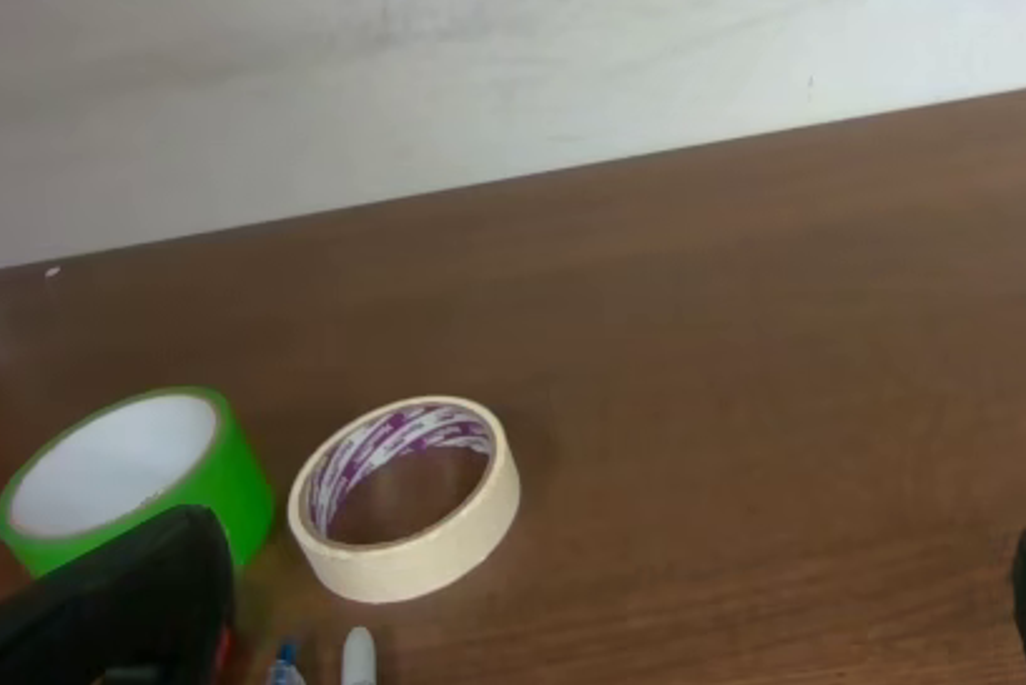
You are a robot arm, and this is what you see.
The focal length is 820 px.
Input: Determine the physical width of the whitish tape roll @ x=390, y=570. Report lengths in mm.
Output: A grasp on the whitish tape roll @ x=390, y=570 requires a jaw opening of about 84 millimetres.
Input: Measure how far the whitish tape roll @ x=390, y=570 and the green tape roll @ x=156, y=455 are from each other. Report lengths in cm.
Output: From the whitish tape roll @ x=390, y=570 to the green tape roll @ x=156, y=455 it is 14.0 centimetres.
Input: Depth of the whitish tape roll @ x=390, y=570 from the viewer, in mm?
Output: The range from the camera to the whitish tape roll @ x=390, y=570 is 297 millimetres.
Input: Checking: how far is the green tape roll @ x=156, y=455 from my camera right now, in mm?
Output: The estimated depth of the green tape roll @ x=156, y=455 from the camera is 360 millimetres.
